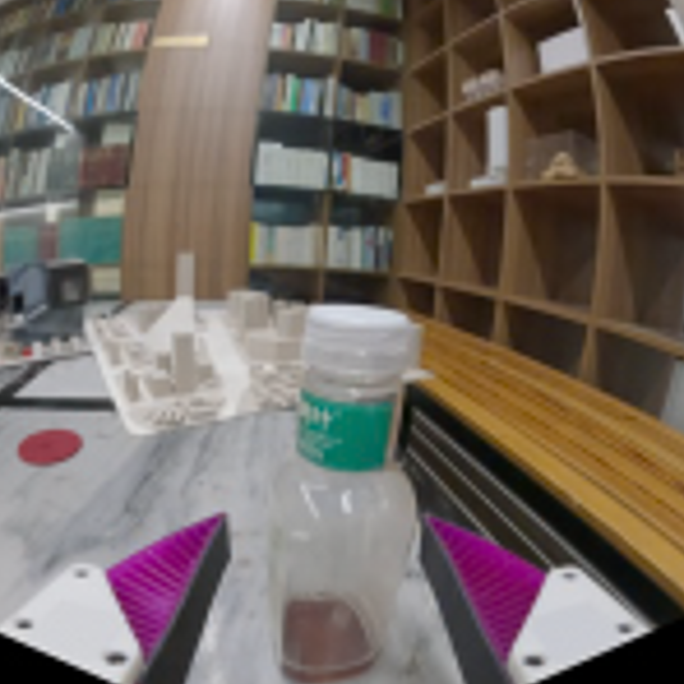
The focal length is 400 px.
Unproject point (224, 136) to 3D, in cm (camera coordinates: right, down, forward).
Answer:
(-68.5, -124.4, 212.3)

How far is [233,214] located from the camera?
7.386 ft

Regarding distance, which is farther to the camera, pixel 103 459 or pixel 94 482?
pixel 103 459

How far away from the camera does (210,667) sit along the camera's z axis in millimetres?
169

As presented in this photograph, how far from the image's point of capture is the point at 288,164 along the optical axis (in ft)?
7.494

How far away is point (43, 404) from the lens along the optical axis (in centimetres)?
48.4

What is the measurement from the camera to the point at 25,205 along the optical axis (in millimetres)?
1827

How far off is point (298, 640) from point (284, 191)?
2694 millimetres

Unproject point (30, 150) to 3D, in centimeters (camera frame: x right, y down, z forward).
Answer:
(-196.6, -128.9, 175.3)

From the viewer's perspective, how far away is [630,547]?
1.255 ft

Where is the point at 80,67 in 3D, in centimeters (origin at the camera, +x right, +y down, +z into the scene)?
(-165.0, -184.6, 169.4)

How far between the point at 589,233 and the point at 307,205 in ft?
5.856

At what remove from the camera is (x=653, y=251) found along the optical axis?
1.352m

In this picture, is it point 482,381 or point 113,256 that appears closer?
point 482,381

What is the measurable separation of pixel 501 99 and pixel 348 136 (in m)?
1.438

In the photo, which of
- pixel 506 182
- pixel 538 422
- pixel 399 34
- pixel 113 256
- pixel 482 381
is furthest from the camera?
pixel 399 34

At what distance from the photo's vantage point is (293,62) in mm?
2233

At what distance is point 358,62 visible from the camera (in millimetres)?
2236

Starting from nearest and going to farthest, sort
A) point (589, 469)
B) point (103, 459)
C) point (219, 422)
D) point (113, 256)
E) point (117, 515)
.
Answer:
point (117, 515)
point (103, 459)
point (219, 422)
point (589, 469)
point (113, 256)

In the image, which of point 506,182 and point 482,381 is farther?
point 506,182

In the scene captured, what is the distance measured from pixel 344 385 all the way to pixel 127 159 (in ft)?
8.275

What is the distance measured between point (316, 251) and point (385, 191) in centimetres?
61.8

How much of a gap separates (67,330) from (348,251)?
6.461ft
